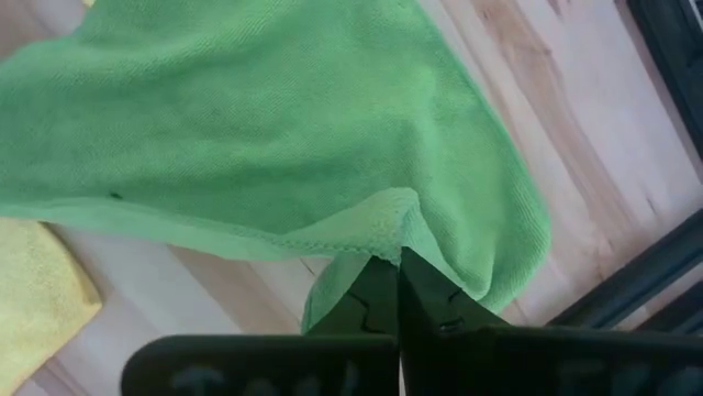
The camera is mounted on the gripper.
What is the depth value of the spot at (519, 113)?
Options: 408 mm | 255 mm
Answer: 255 mm
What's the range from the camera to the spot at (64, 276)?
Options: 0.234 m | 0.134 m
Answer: 0.234 m
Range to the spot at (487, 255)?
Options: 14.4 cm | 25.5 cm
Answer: 25.5 cm
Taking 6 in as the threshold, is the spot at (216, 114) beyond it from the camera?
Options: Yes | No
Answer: Yes
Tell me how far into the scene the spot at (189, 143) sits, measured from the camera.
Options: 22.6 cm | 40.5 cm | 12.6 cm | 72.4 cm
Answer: 22.6 cm
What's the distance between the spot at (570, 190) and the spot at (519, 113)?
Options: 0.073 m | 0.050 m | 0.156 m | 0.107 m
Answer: 0.073 m
